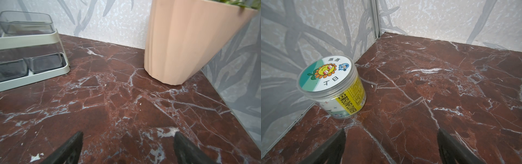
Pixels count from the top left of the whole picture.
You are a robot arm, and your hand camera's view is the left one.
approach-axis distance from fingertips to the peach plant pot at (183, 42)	13 centimetres.
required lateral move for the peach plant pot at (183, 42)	Right.
